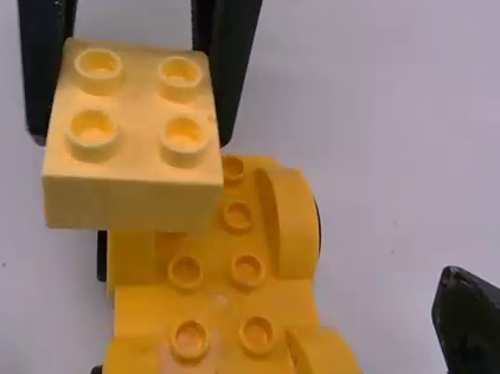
- What's the hand-relative offset to the held block?
- 1.5 cm left / 3.3 cm up / 0.7 cm forward
